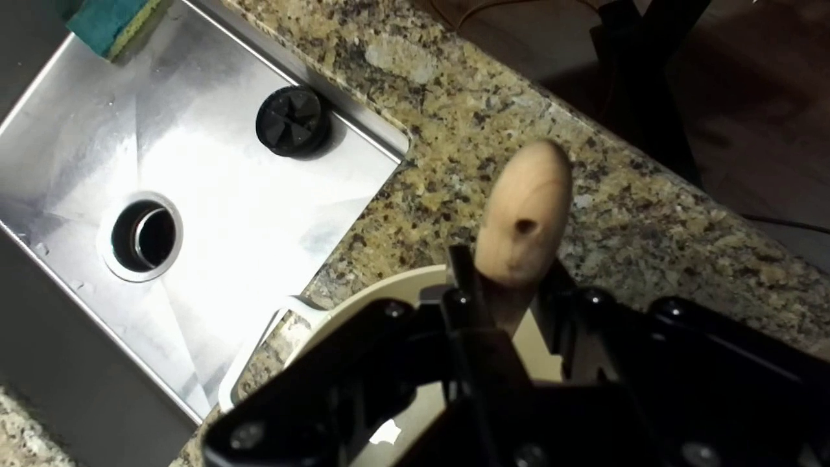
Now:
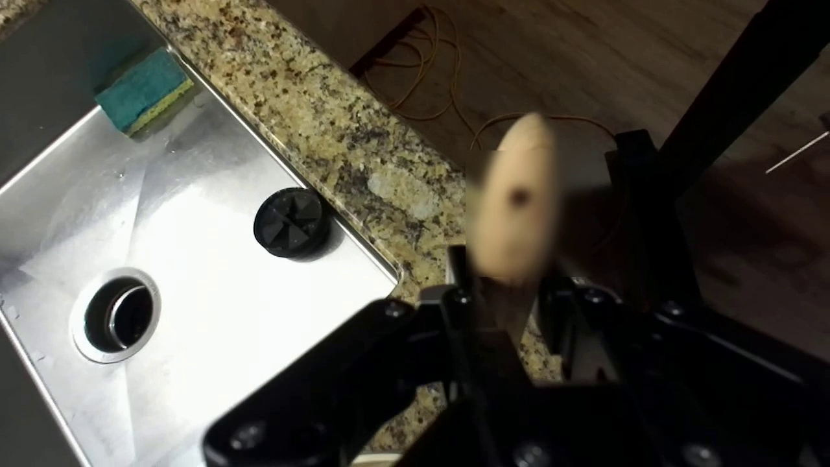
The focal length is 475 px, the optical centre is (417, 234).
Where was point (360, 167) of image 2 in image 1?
[355, 41]
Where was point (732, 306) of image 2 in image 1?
[724, 166]
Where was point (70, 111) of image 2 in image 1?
[44, 43]
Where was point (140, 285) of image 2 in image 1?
[158, 207]
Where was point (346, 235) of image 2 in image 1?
[347, 126]
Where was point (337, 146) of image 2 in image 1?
[329, 24]
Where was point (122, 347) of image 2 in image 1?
[151, 267]
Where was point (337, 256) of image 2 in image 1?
[341, 149]
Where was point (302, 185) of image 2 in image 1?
[295, 83]
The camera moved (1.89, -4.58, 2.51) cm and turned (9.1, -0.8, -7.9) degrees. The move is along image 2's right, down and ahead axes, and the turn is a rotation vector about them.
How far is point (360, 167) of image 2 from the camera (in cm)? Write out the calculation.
In image 1: (355, 41)
Lens distortion: small
With the camera's turn undone = (355, 41) rotated by (-9.1, 0.8, 7.9) degrees = (385, 118)
Parallax in y = 118 − 167 = -49 px
Pixels from centre = 118 − 234 = -116 px
Depth = (focal length × move down − pixels from centre × move ahead) / parallax = (475 × (-4.58) − (-116) × 2.51) / (-49) = (-2175.5 − (-291.16)) / (-49) = -1884.34 / (-49) = 38.5 cm
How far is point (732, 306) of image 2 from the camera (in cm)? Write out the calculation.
In image 1: (724, 166)
Lens distortion: small
With the camera's turn undone = (724, 166) rotated by (-9.1, 0.8, 7.9) degrees = (734, 285)
Parallax in y = 285 − 306 = -21 px
Pixels from centre = 285 − 234 = 51 px
Depth = (focal length × move down − pixels from centre × move ahead) / parallax = (475 × (-4.58) − 51 × 2.51) / (-21) = (-2175.5 − 128.01) / (-21) = -2303.51 / (-21) = 109.7 cm
